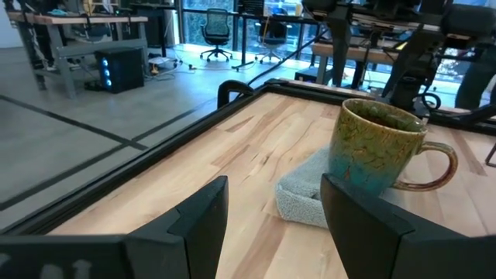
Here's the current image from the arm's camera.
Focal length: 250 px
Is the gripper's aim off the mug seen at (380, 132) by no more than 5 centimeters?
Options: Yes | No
No
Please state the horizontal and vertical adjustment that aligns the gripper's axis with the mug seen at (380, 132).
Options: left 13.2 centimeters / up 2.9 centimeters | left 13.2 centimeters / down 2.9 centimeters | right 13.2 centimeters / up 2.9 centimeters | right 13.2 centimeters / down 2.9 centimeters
right 13.2 centimeters / down 2.9 centimeters
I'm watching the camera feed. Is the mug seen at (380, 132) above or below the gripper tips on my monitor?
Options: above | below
above
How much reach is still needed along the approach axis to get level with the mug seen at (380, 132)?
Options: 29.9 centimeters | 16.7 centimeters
16.7 centimeters
